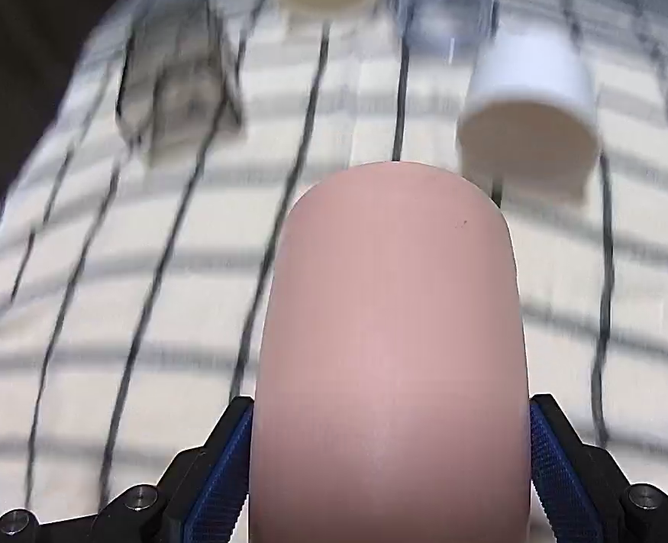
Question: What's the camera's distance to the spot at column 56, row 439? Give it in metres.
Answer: About 0.211 metres.

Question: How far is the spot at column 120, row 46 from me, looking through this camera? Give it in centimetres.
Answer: That's 34.7 centimetres.

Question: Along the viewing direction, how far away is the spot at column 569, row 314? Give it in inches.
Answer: Depth: 7.6 inches.

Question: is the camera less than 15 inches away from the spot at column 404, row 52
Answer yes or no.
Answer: yes

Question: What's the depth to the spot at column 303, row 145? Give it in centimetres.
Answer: Around 25.9 centimetres.

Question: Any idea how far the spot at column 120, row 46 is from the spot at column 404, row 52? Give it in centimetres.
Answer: approx 24.8 centimetres

